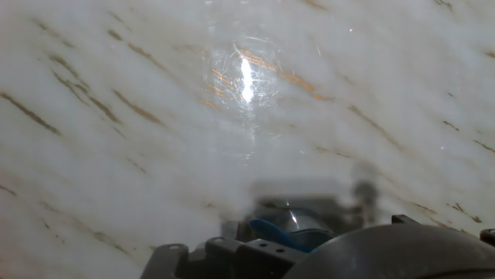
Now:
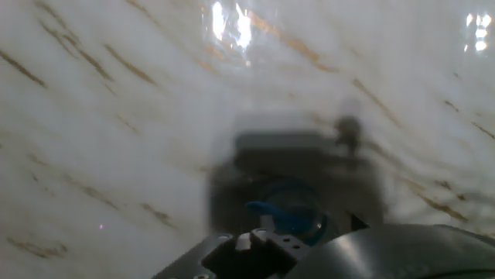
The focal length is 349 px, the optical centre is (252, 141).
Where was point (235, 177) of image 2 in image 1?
[243, 211]
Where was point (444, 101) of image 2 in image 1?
[443, 122]
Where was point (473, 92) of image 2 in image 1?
[471, 111]
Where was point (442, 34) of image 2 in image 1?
[432, 59]
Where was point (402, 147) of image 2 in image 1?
[408, 170]
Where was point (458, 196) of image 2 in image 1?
[473, 219]
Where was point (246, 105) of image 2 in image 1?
[249, 139]
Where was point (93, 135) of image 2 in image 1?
[103, 177]
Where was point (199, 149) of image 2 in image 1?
[206, 185]
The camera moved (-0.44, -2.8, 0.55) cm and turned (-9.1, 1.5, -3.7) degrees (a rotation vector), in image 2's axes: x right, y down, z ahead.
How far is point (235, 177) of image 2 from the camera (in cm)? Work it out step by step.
In image 1: (243, 211)
Lens distortion: small
With the camera's turn undone = (243, 211) rotated by (9.1, -1.5, 3.7) degrees = (231, 154)
Disparity in y = 154 - 177 = -23 px
Pixels from centre = 154 - 141 = 13 px
Depth = (focal length · move down - pixels from centre · move ahead) / disparity = (349 · (-2.8) - 13 · 0.55) / (-23) = (-977.2 - 7.15) / (-23) = -984.35 / (-23) = 42.8 cm
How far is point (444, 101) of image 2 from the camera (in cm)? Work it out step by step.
In image 1: (443, 122)
Lens distortion: small
With the camera's turn undone = (443, 122) rotated by (9.1, -1.5, 3.7) degrees = (437, 78)
Disparity in y = 78 - 101 = -23 px
Pixels from centre = 78 - 141 = -63 px
Depth = (focal length · move down - pixels from centre · move ahead) / disparity = (349 · (-2.8) - (-63) · 0.55) / (-23) = (-977.2 - (-34.65)) / (-23) = -942.55 / (-23) = 41.0 cm
